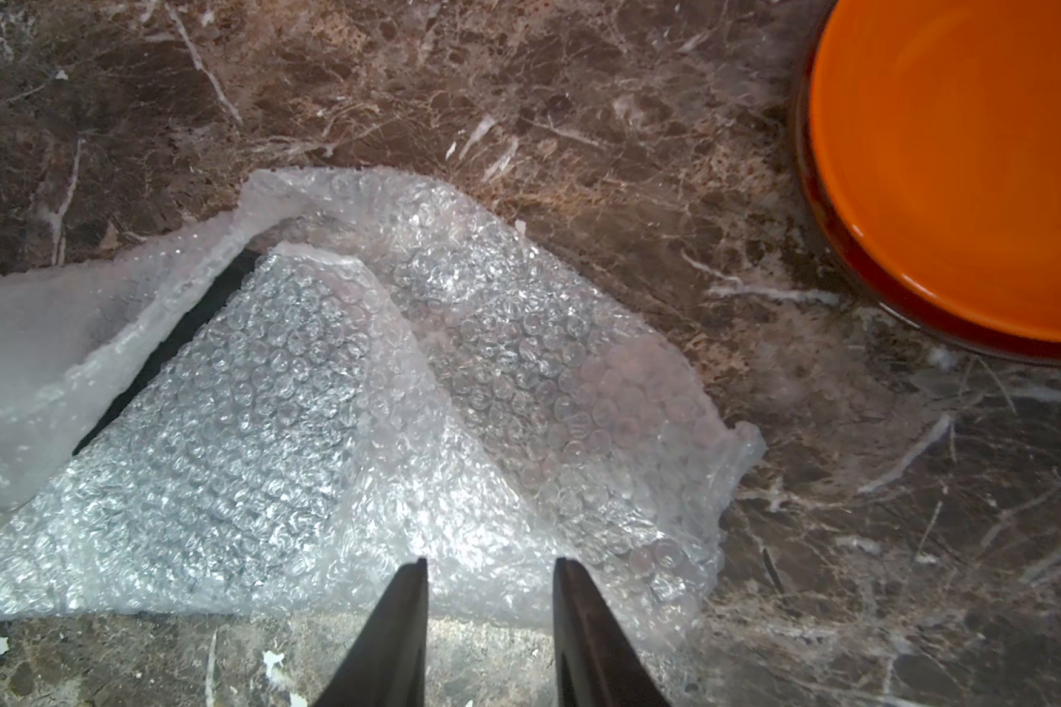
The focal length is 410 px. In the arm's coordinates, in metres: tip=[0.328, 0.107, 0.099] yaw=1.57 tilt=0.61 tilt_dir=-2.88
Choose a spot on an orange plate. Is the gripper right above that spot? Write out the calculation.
Orange plate: at (940, 89)
Where the gripper would land: (514, 517)
Gap right in the image ~ 0.156 m
Gap up in the image ~ 0.148 m
Image right, in the arm's axes = (cos(yaw), sin(yaw)) = (cos(1.57), sin(1.57)) = (0.001, 1.000)
Image up, in the arm's axes = (-sin(yaw), cos(yaw)) = (-1.000, 0.001)
Move = gap right * image right + gap up * image up = 0.156 * (0.001, 1.000) + 0.148 * (-1.000, 0.001) = (-0.148, 0.156) m
New position = tip + move = (0.328, 0.107) + (-0.148, 0.156) = (0.180, 0.263) m
Distance to move = sqrt((-0.148)**2 + 0.156**2) = 0.215 m
Lined up (within 0.02 m)? 0.215 >= 0.02, so no
